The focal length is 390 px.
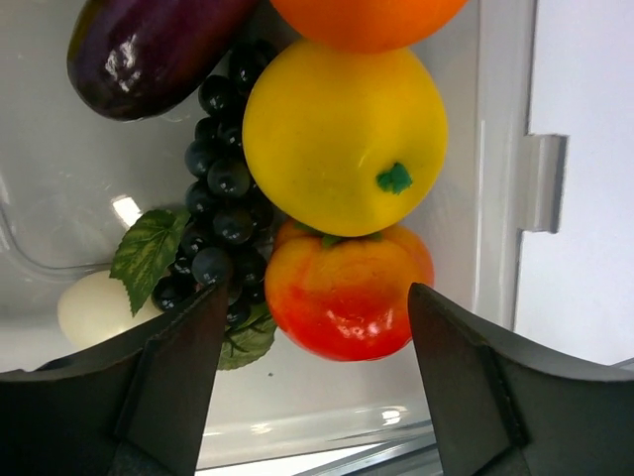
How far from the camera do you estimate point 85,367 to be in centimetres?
7.0

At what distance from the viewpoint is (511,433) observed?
0.233ft

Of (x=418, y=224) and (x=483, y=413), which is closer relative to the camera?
(x=483, y=413)

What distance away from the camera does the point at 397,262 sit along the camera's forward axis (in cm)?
16.2

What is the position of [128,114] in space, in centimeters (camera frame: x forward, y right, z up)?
(14.6, -7.3, 4.9)

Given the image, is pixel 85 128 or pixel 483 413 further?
pixel 85 128

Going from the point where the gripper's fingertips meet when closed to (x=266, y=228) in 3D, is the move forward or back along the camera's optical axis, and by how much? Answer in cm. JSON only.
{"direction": "forward", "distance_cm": 3.8}

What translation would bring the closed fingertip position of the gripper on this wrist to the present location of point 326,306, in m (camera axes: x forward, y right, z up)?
(0.012, 0.004, -0.007)

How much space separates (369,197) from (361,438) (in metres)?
0.213

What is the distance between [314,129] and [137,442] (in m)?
0.098

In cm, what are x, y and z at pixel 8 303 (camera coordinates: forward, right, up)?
(22.5, -18.4, -3.6)

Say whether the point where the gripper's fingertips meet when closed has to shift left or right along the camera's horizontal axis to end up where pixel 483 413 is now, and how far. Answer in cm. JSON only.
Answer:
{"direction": "right", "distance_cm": 3.7}

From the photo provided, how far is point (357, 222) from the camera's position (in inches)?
5.68

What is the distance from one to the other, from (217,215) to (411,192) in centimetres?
8.5

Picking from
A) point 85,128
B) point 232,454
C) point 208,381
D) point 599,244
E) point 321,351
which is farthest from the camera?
point 232,454

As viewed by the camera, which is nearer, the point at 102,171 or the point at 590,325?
the point at 102,171

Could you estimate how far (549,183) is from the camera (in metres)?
0.127

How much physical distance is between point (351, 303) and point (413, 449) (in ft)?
0.626

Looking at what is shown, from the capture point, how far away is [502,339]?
3.55 inches

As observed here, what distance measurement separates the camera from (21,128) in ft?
0.650

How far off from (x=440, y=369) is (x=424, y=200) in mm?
130

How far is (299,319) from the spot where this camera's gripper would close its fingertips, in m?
0.024

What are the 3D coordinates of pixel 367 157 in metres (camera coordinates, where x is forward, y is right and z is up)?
(0.128, 0.015, 0.028)

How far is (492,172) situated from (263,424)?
0.223 meters

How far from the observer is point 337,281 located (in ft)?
0.525

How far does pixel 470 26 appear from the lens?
20.1 cm

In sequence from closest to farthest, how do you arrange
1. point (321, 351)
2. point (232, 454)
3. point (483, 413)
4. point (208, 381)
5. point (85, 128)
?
point (483, 413) < point (208, 381) < point (321, 351) < point (85, 128) < point (232, 454)
